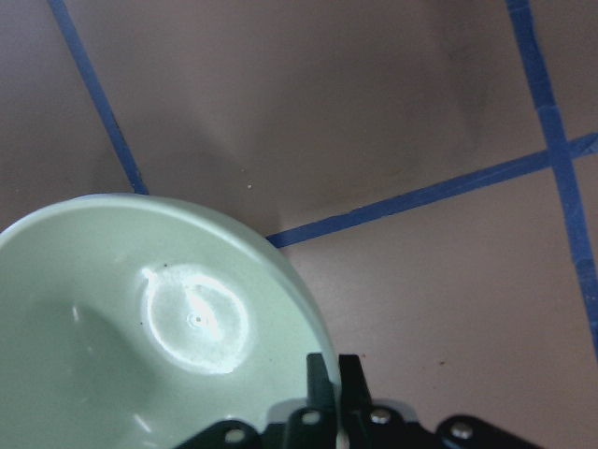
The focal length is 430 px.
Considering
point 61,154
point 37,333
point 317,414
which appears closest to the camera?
point 317,414

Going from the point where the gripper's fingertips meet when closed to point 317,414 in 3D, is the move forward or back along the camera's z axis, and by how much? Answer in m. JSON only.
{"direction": "back", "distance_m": 0.046}

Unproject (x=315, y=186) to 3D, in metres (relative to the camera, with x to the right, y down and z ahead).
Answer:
(0.009, -0.023, 0.265)

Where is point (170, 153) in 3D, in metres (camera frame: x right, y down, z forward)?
(-0.084, -0.045, 0.278)

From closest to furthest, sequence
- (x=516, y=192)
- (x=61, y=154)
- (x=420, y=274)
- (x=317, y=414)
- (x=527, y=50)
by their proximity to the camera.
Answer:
(x=317, y=414), (x=527, y=50), (x=516, y=192), (x=420, y=274), (x=61, y=154)

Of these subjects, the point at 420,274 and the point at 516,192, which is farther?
the point at 420,274

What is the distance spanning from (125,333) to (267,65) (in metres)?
0.16

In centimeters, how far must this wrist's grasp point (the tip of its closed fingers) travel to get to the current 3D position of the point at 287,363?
1.8

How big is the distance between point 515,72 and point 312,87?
10.7 cm

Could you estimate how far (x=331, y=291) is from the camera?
0.927ft

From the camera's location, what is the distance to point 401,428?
0.357 feet

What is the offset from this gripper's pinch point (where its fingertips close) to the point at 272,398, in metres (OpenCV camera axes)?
(-0.023, 0.012, 0.014)

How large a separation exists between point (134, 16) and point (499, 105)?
21.5 centimetres

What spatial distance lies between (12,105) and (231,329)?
23.4 centimetres

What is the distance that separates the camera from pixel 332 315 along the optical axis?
28.8cm

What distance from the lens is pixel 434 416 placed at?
29.5cm

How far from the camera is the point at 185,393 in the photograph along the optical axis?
7.43 inches

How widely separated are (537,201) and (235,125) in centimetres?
17.9

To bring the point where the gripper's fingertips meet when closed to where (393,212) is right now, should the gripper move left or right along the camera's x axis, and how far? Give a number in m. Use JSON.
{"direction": "right", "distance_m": 0.044}

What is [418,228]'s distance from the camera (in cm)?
25.9

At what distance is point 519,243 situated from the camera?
0.817 feet

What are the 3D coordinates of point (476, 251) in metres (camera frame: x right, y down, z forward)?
(0.103, 0.016, 0.256)

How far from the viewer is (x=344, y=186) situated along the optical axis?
26.1cm

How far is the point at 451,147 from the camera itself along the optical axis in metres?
0.24

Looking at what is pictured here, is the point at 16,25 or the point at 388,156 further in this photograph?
the point at 16,25

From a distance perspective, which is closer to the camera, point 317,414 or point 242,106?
point 317,414

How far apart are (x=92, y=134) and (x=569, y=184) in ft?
0.95
